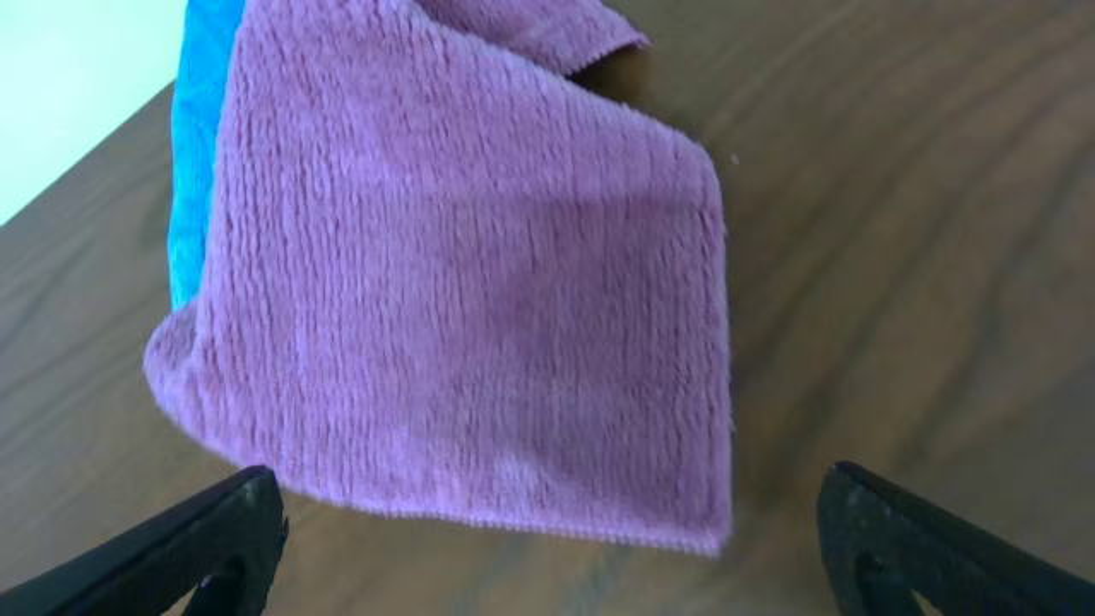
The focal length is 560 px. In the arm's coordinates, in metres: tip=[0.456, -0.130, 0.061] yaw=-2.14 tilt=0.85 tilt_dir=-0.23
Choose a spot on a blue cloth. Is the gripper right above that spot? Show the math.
Blue cloth: pixel (202, 113)
Spot straight below the gripper: (622, 511)
Gap right in the image ≈ -0.157 m
Gap up in the image ≈ 0.149 m
Image right, in the arm's axes = (cos(yaw), sin(yaw)) = (cos(-2.14), sin(-2.14)) = (-0.539, -0.842)
Image up, in the arm's axes = (-sin(yaw), cos(yaw)) = (0.842, -0.539)
Move = gap right × image right + gap up × image up = -0.157 × (-0.539, -0.842) + 0.149 × (0.842, -0.539) = (0.210, 0.052) m
Goal = tip + move = (0.456, -0.130) + (0.210, 0.052) = (0.666, -0.078) m
Distance to move = √(0.210² + 0.052²) = 0.216 m
Lined up (within 0.02 m)? 0.216 ≥ 0.02, so no
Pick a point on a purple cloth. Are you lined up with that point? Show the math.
Purple cloth: pixel (447, 341)
Spot straight below the gripper: (622, 511)
Gap right in the image ≈ -0.051 m
Gap up in the image ≈ 0.050 m
Image right, in the arm's axes = (cos(yaw), sin(yaw)) = (cos(-2.14), sin(-2.14)) = (-0.539, -0.842)
Image up, in the arm's axes = (-sin(yaw), cos(yaw)) = (0.842, -0.539)
Move = gap right × image right + gap up × image up = -0.051 × (-0.539, -0.842) + 0.050 × (0.842, -0.539) = (0.070, 0.016) m
Goal = tip + move = (0.456, -0.130) + (0.070, 0.016) = (0.526, -0.114) m
Distance to move = √(0.070² + 0.016²) = 0.072 m
Lined up (within 0.02 m)? 0.072 ≥ 0.02, so no
